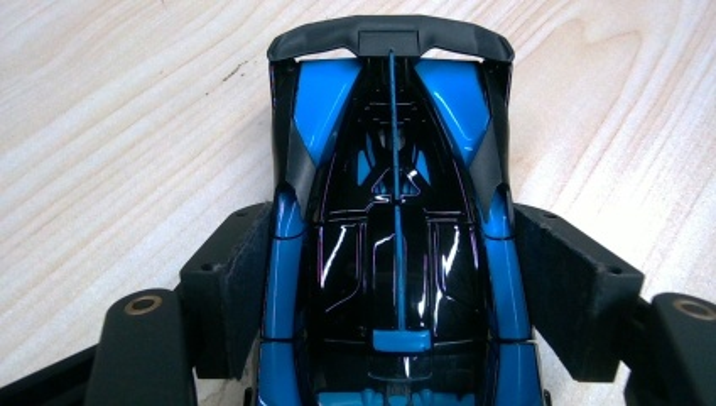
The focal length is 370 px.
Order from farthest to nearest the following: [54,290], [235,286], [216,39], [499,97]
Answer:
[216,39] → [54,290] → [499,97] → [235,286]

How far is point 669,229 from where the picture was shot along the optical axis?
119 mm

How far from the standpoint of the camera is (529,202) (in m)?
0.12

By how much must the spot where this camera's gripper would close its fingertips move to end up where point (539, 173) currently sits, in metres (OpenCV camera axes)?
(0.053, -0.018, 0.013)

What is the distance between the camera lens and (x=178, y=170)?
0.425 ft

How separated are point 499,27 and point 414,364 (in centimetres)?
13.9

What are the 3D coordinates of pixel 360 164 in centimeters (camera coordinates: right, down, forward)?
(0.1, -0.9, 8.8)

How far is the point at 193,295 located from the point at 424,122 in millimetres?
62

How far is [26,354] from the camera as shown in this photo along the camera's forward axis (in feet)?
0.35

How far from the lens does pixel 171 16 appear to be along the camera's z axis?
0.16 metres

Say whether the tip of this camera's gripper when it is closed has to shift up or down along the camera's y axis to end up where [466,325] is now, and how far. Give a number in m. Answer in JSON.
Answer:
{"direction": "down", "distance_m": 0.018}

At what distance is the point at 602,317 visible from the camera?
0.07 metres

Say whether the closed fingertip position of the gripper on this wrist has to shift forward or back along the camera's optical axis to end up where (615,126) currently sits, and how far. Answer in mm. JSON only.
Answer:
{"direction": "forward", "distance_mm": 20}

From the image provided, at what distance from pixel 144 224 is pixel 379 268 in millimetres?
88

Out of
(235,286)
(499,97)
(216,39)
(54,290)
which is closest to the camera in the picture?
(235,286)

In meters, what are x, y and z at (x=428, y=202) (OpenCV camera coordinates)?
(0.016, 0.000, 0.084)

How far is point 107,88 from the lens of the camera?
0.469 ft

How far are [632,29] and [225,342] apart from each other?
18.7 centimetres

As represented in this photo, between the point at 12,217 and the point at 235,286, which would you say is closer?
the point at 235,286

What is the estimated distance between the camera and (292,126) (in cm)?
8.8

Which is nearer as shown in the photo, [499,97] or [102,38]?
[499,97]

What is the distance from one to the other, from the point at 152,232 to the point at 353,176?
0.08 meters

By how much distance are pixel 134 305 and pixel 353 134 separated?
5.7 centimetres

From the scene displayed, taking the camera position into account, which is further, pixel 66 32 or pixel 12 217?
pixel 66 32

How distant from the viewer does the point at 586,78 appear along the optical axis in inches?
5.55

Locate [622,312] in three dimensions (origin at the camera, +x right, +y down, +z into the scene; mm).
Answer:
(47, 19, 65)

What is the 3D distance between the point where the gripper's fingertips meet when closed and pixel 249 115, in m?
0.07
